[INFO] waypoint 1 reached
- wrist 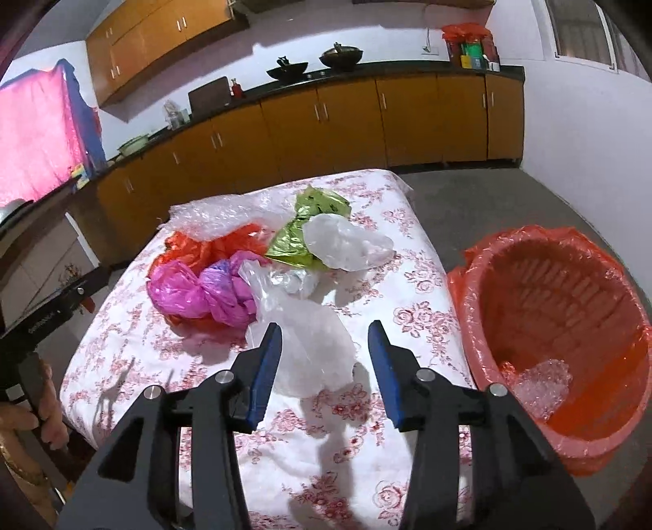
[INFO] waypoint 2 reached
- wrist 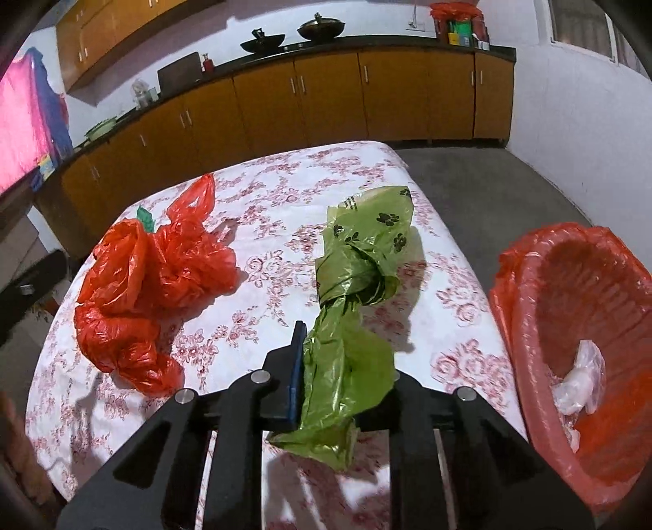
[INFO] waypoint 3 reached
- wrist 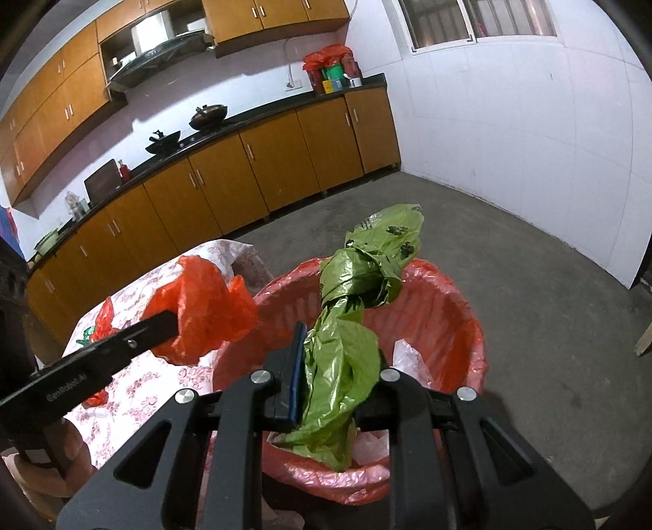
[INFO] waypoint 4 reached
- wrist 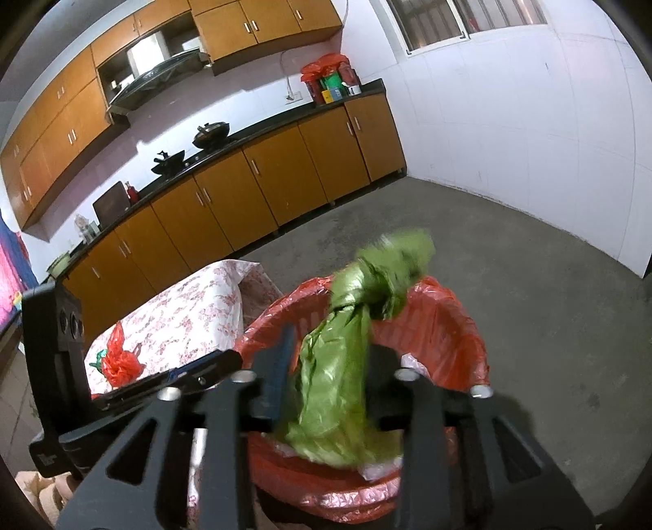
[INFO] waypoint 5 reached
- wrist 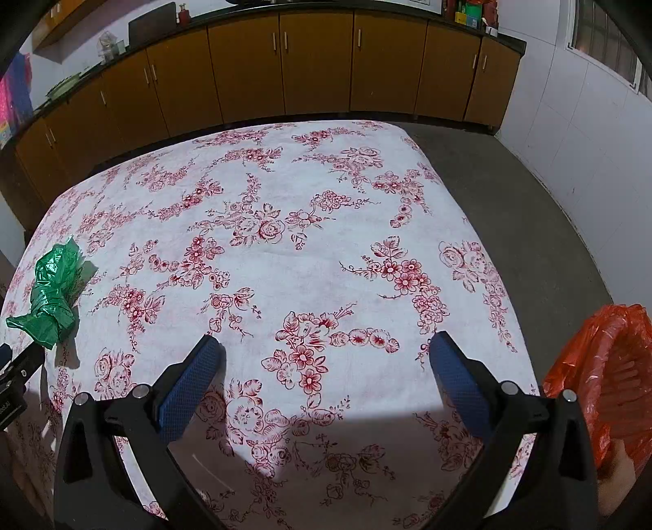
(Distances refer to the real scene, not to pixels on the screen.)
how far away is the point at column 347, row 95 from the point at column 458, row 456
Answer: That's roughly 1.545 m.
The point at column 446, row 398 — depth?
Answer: The depth is 0.094 m.
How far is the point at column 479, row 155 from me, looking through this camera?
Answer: The camera is 1.214 m from the point at column 479, row 155.
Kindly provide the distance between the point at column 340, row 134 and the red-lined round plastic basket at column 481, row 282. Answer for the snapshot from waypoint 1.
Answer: 1.548 m or so.
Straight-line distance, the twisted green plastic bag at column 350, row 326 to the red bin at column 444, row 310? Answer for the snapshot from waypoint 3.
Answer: 0.206 m
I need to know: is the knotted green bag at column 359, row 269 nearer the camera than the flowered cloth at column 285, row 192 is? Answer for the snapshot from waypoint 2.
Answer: yes
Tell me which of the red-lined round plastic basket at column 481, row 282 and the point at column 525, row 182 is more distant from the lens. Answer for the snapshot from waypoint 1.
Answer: The point at column 525, row 182 is the more distant one.
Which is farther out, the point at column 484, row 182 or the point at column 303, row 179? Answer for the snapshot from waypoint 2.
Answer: I think the point at column 484, row 182.
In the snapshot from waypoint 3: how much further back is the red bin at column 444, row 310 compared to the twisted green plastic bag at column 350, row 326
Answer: Around 0.162 m, I think.
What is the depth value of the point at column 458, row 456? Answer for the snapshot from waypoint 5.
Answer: The point at column 458, row 456 sits about 0.077 m away.
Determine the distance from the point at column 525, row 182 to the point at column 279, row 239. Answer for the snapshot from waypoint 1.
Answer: Close to 1.907 m.
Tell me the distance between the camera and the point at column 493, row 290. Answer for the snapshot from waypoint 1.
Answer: Its depth is about 0.232 m.
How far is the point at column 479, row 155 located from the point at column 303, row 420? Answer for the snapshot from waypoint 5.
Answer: My estimate is 1.641 m.
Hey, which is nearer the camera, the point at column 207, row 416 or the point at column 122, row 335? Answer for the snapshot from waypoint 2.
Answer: The nearer one is the point at column 207, row 416.
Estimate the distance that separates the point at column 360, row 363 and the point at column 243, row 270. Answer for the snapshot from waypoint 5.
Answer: 0.080 m
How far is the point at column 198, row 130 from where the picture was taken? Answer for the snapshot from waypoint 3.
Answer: Maybe 1.546 m.
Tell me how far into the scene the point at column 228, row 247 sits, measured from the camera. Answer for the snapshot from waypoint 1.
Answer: 0.273 m from the camera.
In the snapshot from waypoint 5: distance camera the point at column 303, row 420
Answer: The depth is 0.092 m.
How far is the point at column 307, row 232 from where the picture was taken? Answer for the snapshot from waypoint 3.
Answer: Approximately 1.536 m.
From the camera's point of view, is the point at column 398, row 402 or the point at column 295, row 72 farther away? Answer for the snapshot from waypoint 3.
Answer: The more distant is the point at column 295, row 72.
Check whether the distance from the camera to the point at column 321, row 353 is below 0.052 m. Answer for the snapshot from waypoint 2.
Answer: no
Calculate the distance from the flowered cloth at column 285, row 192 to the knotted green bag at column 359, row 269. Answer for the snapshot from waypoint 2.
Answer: I'd say 0.211 m.
